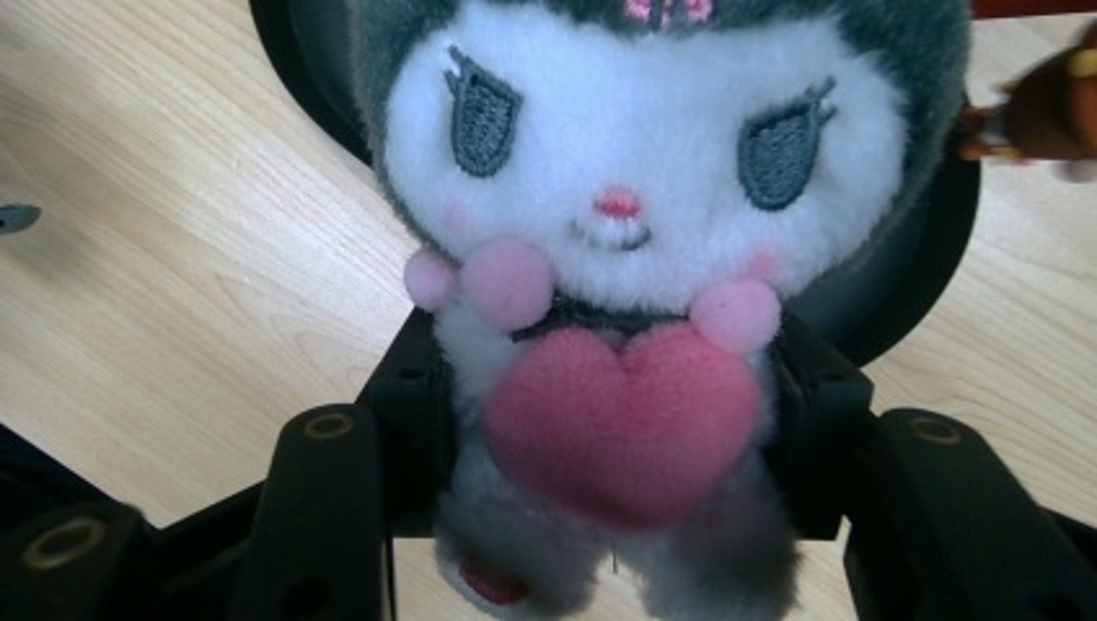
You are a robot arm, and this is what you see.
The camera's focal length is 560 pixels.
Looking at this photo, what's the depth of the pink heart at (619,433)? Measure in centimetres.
Somewhere near 6.6 centimetres.
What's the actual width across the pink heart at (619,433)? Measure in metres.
About 0.028 metres across.
